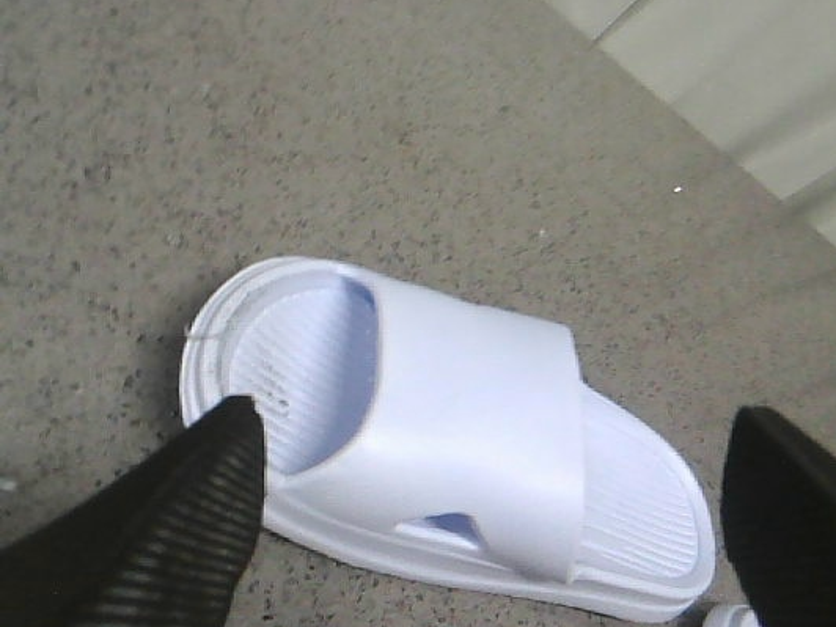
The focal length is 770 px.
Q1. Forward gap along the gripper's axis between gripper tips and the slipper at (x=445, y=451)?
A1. 9.9 cm

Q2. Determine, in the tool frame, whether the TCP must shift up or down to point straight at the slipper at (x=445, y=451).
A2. Down

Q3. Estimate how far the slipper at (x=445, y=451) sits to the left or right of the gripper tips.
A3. Left: 1.6 cm

